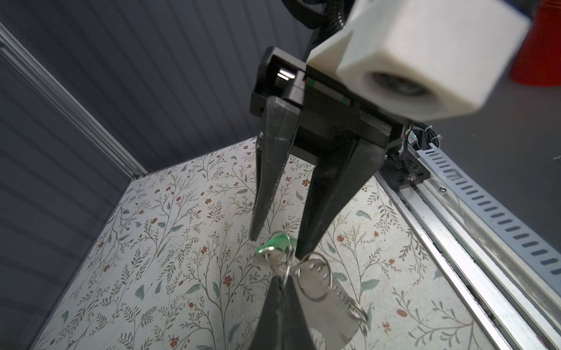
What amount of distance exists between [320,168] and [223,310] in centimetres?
28.4

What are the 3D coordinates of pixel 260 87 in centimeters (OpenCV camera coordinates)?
(-1.4, -5.7, 13.8)

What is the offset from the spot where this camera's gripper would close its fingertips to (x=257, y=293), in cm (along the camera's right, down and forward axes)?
(-3.7, 12.5, 22.0)

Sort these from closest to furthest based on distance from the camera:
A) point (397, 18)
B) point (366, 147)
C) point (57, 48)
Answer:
1. point (397, 18)
2. point (366, 147)
3. point (57, 48)

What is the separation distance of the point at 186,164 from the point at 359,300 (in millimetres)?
600

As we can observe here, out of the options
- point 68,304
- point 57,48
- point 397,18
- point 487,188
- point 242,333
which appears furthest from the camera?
point 57,48

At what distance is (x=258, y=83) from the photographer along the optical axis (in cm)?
13.2

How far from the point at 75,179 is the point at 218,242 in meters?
0.484

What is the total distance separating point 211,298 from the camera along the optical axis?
1.079ft

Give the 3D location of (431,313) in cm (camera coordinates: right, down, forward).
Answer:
(18.4, 15.8, 24.0)

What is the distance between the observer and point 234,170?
54.9cm

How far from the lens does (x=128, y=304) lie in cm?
36.6

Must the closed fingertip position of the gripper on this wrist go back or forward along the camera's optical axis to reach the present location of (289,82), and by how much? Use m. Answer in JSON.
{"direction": "forward", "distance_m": 0.020}

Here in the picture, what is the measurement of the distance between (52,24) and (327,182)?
0.743 metres

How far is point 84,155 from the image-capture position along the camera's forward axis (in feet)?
1.935

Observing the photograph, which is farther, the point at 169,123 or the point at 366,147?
the point at 169,123

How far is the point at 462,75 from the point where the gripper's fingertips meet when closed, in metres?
0.098

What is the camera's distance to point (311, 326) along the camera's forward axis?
10.51 inches

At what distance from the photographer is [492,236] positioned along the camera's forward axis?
0.272m

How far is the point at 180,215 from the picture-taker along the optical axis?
19.39 inches

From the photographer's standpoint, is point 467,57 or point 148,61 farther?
point 148,61

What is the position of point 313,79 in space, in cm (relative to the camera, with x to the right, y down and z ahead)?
(1.9, -5.2, 11.3)

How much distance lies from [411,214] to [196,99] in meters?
0.626

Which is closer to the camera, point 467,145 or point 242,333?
point 242,333

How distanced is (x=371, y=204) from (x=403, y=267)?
0.110m

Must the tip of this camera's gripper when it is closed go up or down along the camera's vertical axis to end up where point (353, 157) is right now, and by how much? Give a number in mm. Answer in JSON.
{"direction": "up", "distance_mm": 60}

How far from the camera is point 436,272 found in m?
0.265
